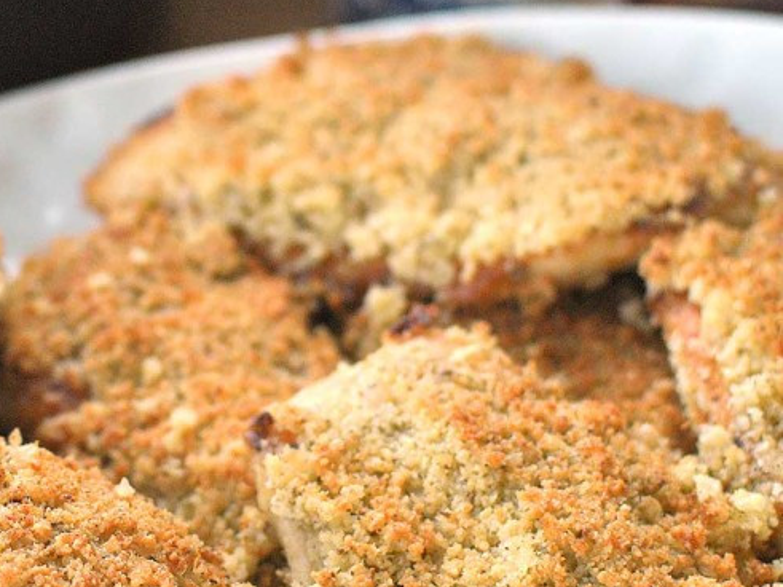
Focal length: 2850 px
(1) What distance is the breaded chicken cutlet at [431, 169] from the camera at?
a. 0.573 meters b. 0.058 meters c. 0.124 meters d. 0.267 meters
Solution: a
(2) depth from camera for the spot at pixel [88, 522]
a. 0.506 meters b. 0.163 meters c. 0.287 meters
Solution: a
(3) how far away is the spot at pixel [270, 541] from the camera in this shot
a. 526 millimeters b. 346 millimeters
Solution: a
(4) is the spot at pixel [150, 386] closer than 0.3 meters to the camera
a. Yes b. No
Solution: b
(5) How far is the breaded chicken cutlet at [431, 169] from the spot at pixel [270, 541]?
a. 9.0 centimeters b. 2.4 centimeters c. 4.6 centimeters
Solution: a
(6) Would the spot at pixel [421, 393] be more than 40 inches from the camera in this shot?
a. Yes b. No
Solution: b
